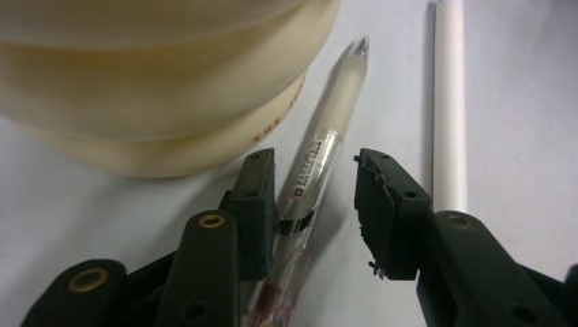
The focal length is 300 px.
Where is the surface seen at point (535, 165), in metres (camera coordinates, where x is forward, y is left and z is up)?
(0.144, -0.121, -0.001)

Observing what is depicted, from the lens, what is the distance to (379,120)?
13.0cm

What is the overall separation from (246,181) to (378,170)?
0.04 metres

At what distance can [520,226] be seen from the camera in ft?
0.43

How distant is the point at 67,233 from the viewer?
93 mm

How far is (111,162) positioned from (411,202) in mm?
78

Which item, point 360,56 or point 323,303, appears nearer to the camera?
point 323,303

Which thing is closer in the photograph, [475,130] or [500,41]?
[475,130]

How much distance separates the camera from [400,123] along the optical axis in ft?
0.43

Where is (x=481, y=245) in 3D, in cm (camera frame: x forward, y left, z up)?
(6.0, -4.0, -1.7)

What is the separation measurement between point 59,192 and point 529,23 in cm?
24.9

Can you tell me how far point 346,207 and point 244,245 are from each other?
55mm

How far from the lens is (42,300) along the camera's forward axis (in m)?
0.05

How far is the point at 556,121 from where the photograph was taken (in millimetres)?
155

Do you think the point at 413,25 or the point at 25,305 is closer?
the point at 25,305

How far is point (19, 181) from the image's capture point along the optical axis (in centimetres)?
9.4

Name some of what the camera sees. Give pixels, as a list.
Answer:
- clear pen (321, 153)

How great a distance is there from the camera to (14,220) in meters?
0.09
